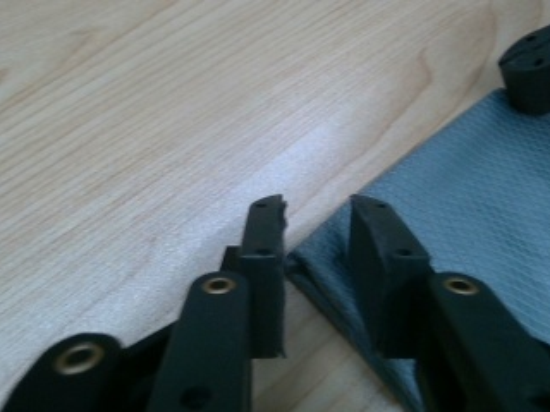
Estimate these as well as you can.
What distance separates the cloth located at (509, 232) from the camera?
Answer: 11.8 cm
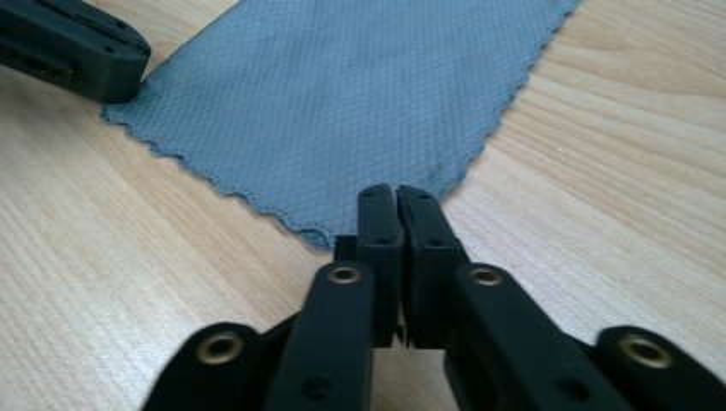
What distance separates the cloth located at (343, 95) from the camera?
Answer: 14.2 cm
